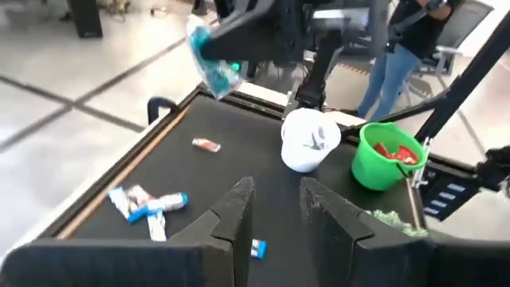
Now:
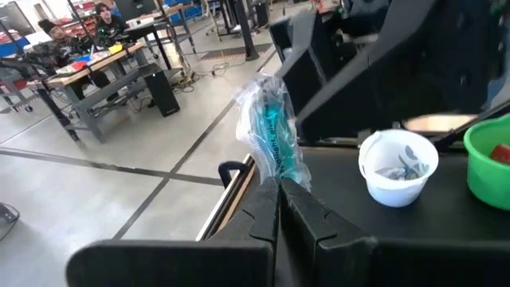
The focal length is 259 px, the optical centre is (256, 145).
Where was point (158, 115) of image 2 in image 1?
[72, 33]
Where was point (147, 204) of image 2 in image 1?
[35, 128]
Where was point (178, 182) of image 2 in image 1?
[82, 114]
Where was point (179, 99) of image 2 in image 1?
[105, 25]
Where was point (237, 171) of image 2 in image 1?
[168, 109]
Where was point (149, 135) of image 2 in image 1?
[54, 52]
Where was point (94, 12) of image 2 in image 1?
out of view
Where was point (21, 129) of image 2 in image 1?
out of view
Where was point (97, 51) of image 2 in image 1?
out of view
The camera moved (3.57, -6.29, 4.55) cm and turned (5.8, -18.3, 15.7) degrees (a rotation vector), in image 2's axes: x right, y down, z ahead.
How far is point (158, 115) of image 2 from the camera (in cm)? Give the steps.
In image 1: (72, 33)
Lens distortion: small
Corrected for the turn = (72, 33) rotated by (-5.8, 18.3, -15.7) degrees = (164, 111)
Shift in x = 164 - 158 = 6 px, too small to triangulate
Estimated depth ~ 356.7 cm
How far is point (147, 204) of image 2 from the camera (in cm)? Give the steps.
In image 1: (35, 128)
Lens distortion: small
Corrected for the turn = (35, 128) rotated by (-5.8, 18.3, -15.7) degrees = (155, 195)
Shift in y = 195 - 204 = -9 px, too small to triangulate
Estimated depth ~ 213.7 cm
